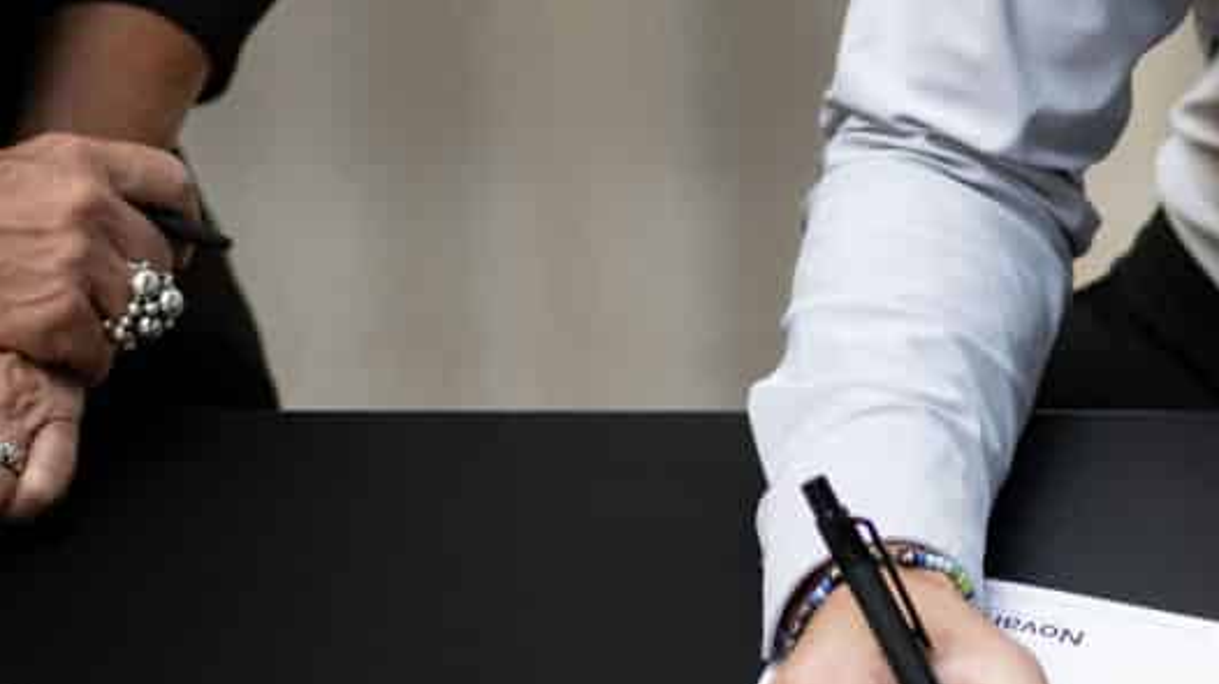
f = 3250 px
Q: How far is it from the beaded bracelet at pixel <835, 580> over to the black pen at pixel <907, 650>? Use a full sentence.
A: The distance from the beaded bracelet at pixel <835, 580> to the black pen at pixel <907, 650> is 5.5 cm.
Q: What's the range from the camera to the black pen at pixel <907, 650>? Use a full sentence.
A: From where the picture was taken, the black pen at pixel <907, 650> is about 96.1 cm away.
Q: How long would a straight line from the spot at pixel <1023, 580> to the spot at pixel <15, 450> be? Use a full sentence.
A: The spot at pixel <1023, 580> and the spot at pixel <15, 450> are 35.3 cm apart.
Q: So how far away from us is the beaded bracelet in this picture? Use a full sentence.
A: The distance between the lens and the beaded bracelet is 100.7 cm.
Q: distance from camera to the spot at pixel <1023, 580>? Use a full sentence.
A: Looking through the camera, the spot at pixel <1023, 580> is about 104.6 cm away.
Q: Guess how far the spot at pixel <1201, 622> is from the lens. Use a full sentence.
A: The estimated depth of the spot at pixel <1201, 622> from the camera is 101.6 cm.
